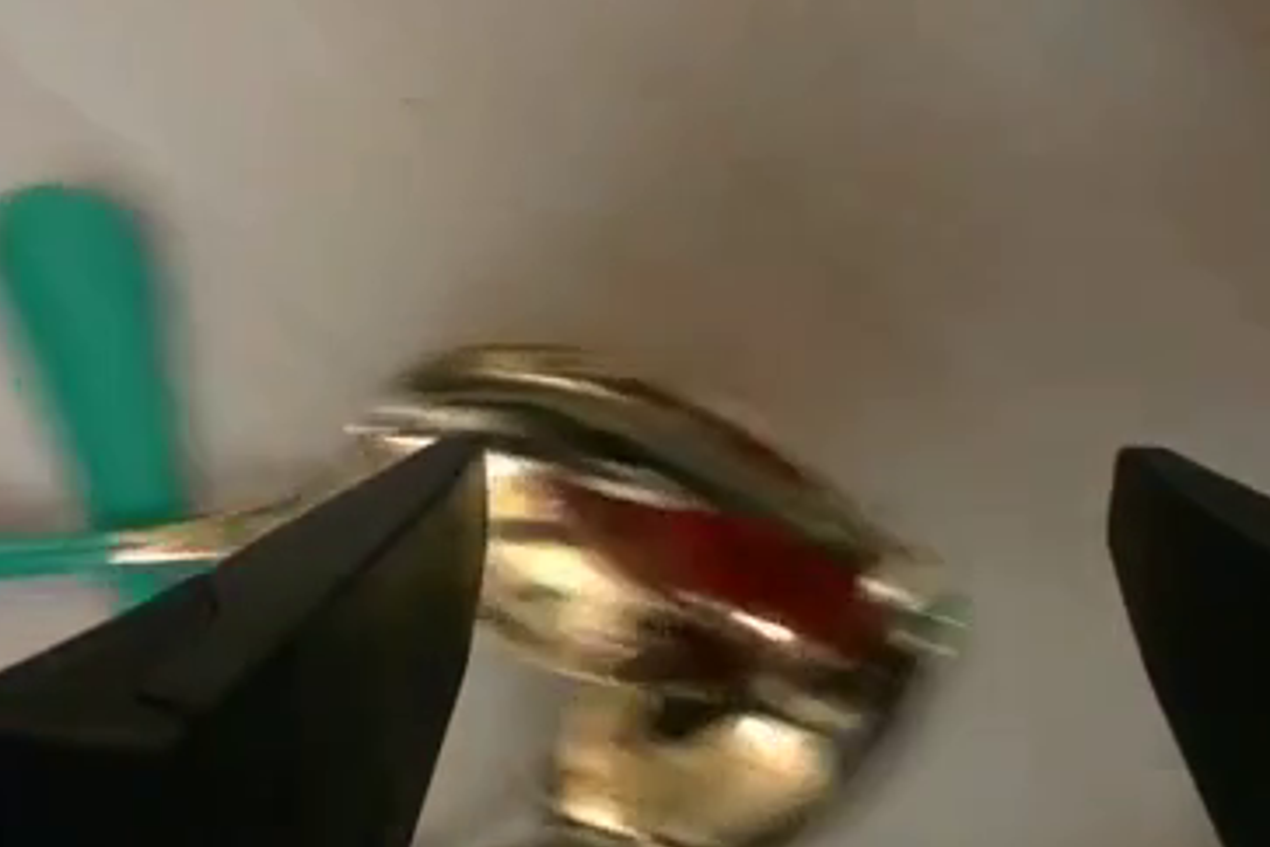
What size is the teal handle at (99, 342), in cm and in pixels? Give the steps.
Real size ≈ 4.4 cm
Edges: (42, 185), (164, 521)
Apparent size = √((164 - 42)² + (521 - 185)²) = 357 px
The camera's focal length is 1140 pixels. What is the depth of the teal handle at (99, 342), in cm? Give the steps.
Depth = focal length × real size / apparent size = 1140 × 4.4 / 357 = 14.1 cm
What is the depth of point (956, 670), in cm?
13.5
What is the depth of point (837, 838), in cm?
14.4
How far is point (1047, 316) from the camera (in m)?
0.122
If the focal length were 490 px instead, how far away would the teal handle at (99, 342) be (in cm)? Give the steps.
Depth = focal length × real size / apparent size = 490 × 4.4 / 357 = 6.0 cm
